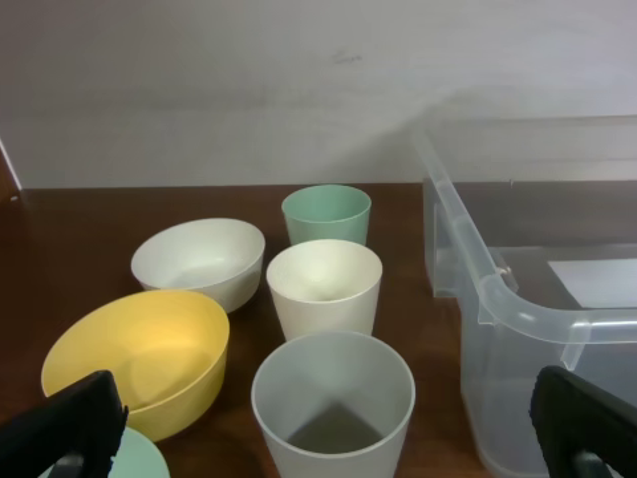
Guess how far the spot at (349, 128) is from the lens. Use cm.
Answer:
around 59.4 cm
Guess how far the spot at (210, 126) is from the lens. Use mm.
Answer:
around 615 mm
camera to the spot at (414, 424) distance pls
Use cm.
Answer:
around 28.0 cm
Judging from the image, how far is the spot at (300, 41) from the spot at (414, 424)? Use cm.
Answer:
around 46.9 cm
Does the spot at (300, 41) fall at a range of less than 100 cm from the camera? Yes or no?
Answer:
yes
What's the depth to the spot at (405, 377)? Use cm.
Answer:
around 21.2 cm
